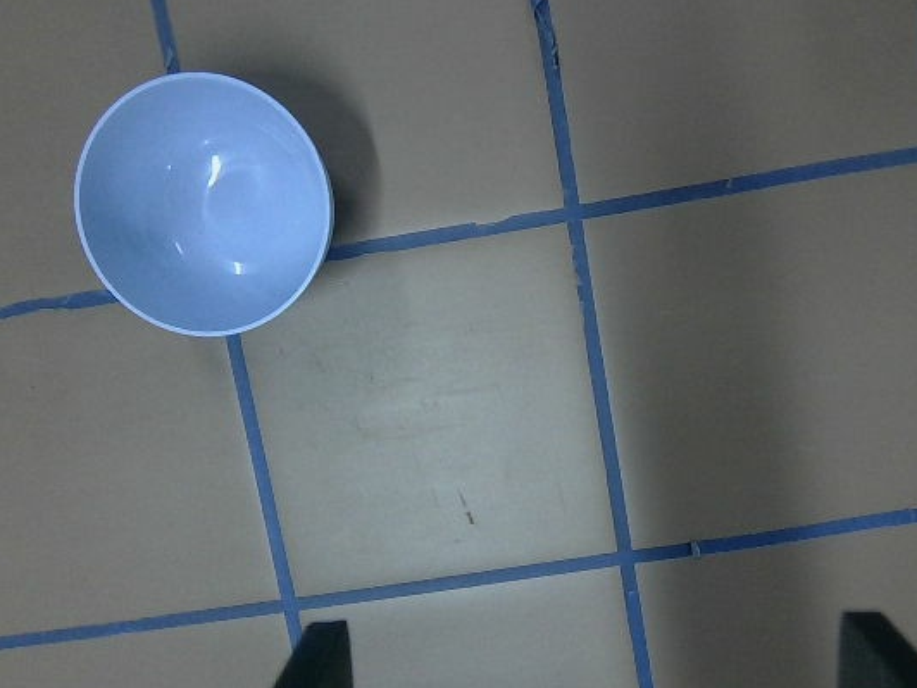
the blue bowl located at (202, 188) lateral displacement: left 0.224 meters
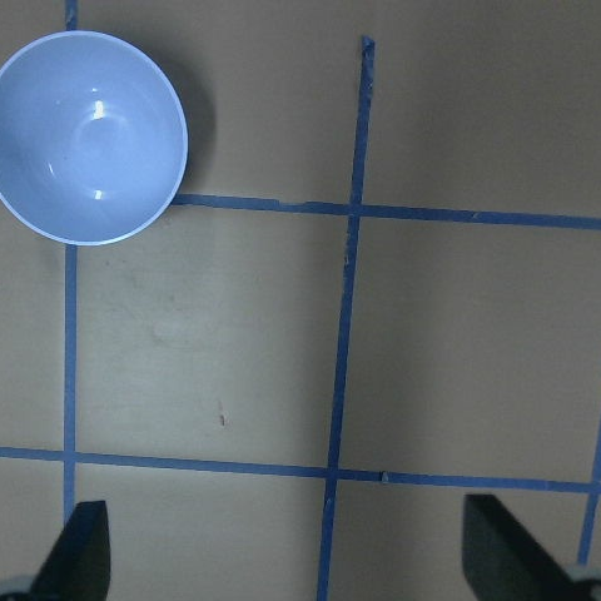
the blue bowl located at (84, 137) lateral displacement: left 0.139 meters
